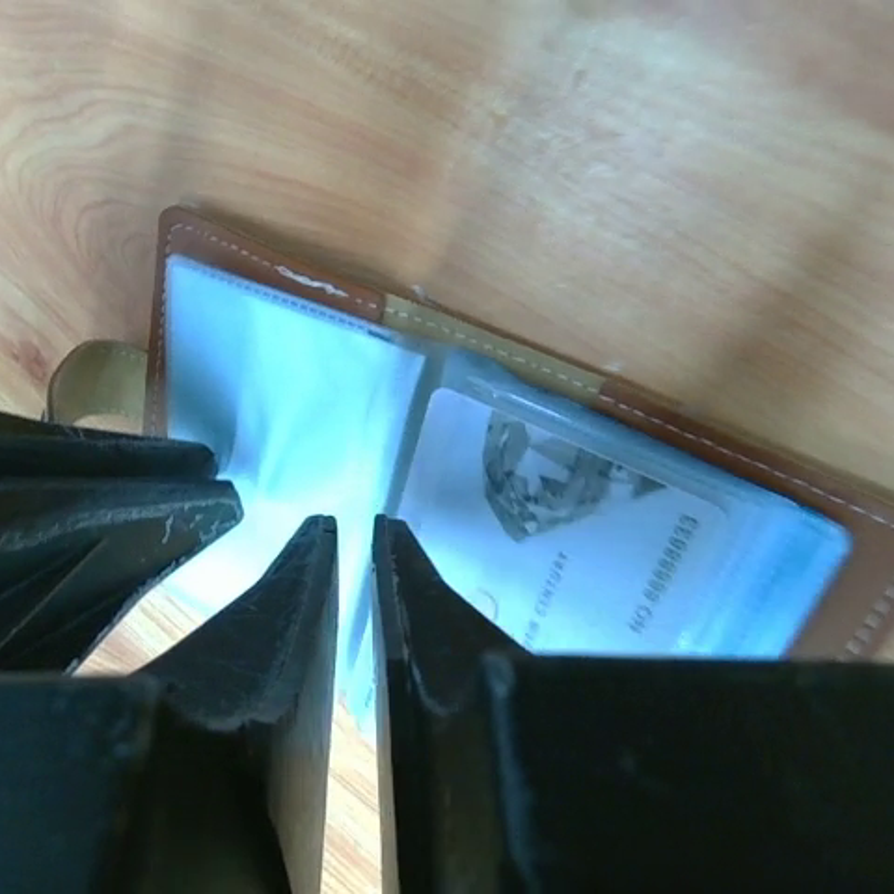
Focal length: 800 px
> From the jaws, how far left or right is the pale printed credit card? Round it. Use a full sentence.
Centering the tool tip on the pale printed credit card calls for a sideways translation of 2 inches to the right.
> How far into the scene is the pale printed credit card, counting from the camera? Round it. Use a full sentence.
The image puts the pale printed credit card at a depth of 6 inches.
